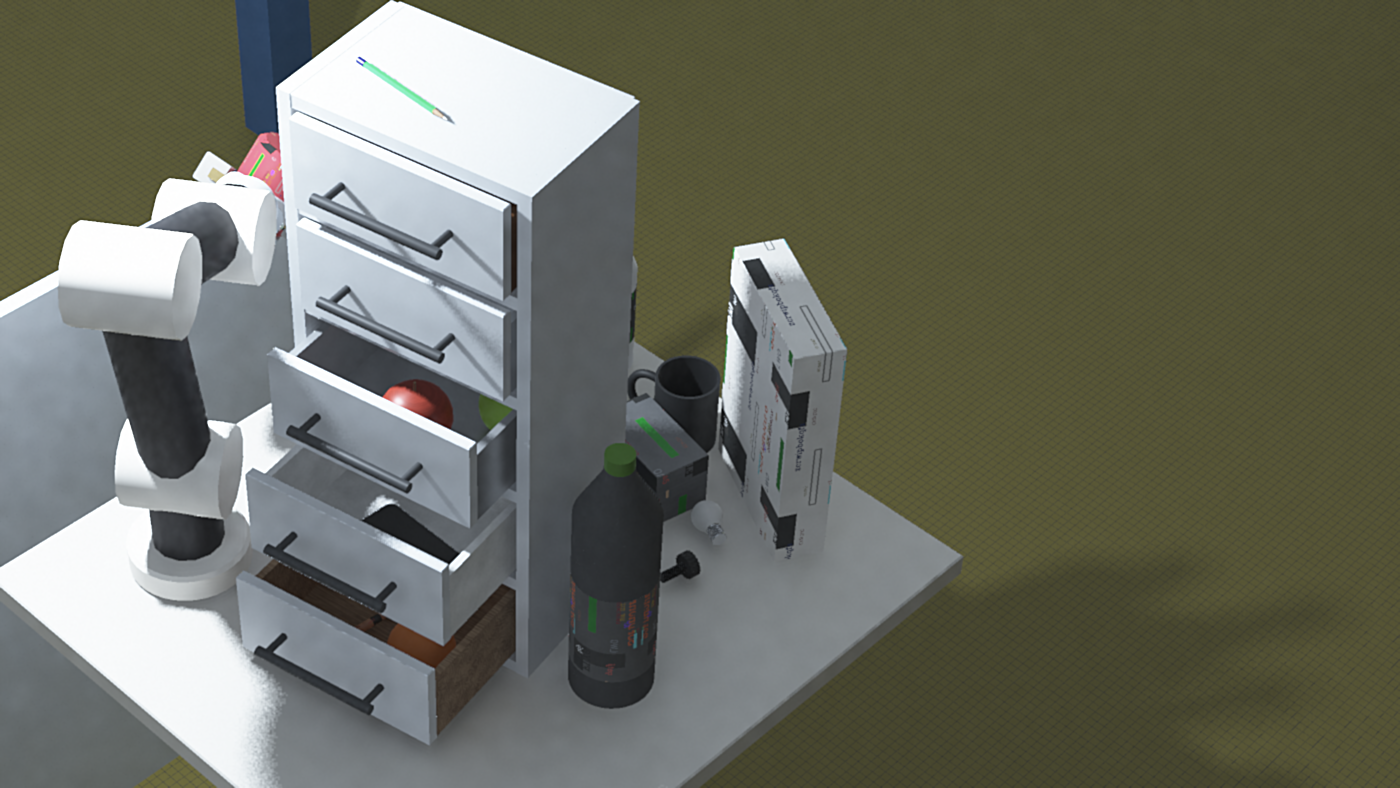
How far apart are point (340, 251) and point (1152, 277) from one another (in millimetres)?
2265

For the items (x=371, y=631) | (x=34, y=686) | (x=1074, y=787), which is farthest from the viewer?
(x=1074, y=787)

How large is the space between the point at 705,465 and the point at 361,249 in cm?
56.4

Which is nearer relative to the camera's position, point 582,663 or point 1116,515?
point 582,663

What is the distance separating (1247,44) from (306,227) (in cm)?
291.7

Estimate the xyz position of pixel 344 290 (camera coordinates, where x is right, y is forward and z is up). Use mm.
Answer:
(-328, 2388, 96)

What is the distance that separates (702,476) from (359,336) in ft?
1.61

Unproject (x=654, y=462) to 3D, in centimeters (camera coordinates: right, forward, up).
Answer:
(-4.9, 275.7, -7.3)

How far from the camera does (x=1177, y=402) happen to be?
4.12 m

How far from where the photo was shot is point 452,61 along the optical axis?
7.708 ft

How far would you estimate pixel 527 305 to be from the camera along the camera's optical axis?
2290 millimetres

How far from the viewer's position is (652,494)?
8.076 feet

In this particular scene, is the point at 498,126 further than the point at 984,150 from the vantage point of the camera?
No

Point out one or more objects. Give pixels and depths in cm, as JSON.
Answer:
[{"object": "bolt", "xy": [682, 567], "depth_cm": 271.9}, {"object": "mug", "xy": [686, 395], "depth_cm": 289.7}]

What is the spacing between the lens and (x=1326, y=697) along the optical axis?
366.8 centimetres

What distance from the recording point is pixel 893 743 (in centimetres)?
356.4

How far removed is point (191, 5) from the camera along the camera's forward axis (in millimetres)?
4808

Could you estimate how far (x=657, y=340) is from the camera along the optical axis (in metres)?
4.17
